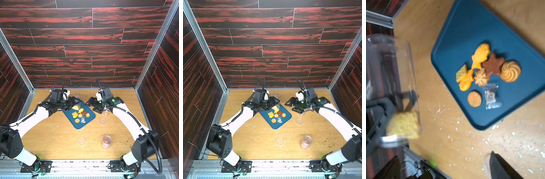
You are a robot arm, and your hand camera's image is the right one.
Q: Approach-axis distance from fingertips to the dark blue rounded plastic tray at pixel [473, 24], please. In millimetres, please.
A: Looks like 283 mm.
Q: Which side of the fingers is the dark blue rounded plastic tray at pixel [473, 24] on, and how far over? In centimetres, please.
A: Maybe 7.3 cm to the right.
